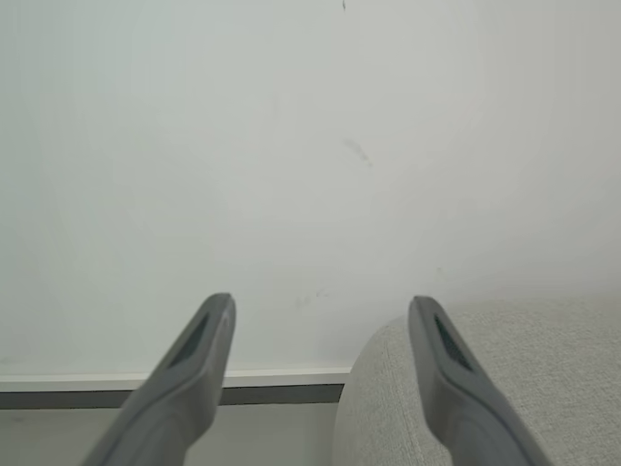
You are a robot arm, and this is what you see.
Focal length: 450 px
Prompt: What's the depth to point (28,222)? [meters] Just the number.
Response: 0.612

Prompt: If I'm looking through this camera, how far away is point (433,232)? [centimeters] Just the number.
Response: 62.1

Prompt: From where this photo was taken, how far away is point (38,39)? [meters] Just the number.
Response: 0.529

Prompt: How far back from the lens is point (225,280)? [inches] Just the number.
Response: 25.5

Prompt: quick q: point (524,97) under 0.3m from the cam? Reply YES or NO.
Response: NO

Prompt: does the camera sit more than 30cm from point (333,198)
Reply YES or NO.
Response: YES

